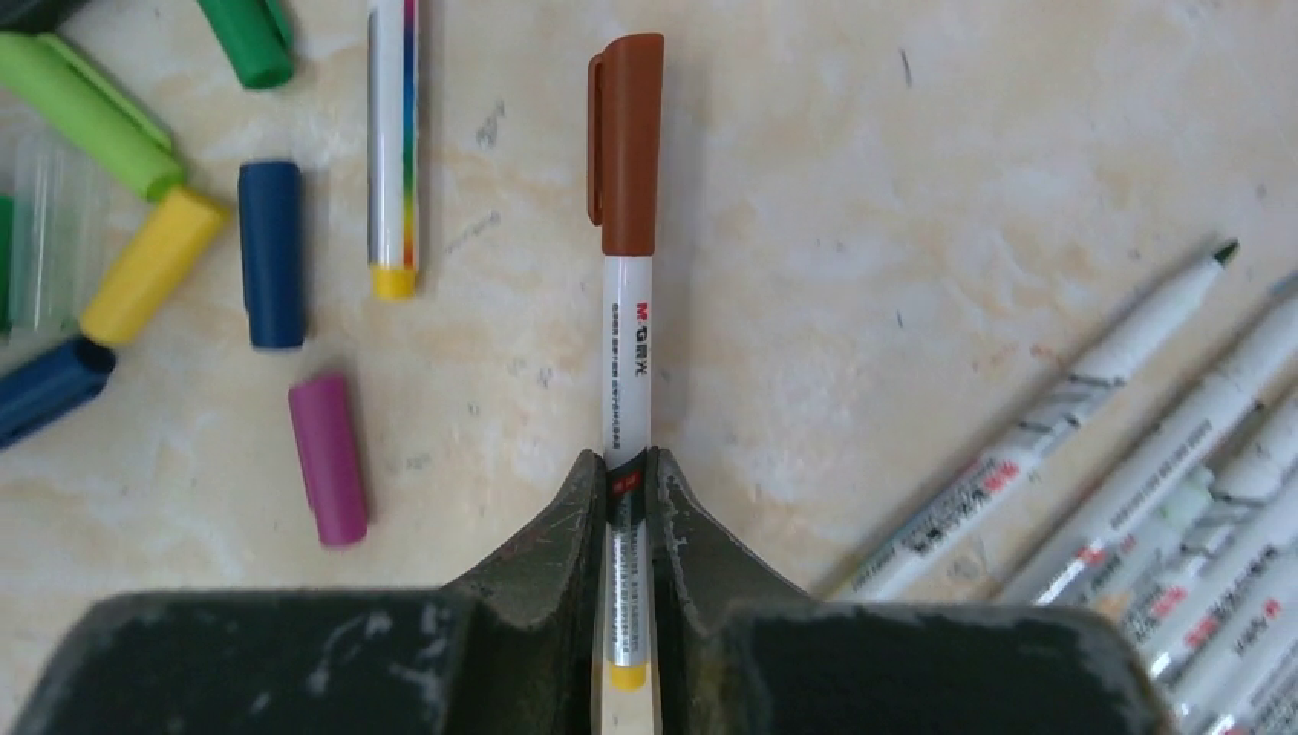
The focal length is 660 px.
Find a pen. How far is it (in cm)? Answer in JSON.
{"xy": [623, 75], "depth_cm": 12.4}
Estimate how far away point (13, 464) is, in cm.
16.6
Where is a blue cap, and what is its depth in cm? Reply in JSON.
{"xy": [268, 176], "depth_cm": 14.0}
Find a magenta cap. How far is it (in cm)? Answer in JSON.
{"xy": [317, 397], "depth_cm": 14.9}
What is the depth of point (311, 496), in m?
0.156
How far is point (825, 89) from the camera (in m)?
0.143
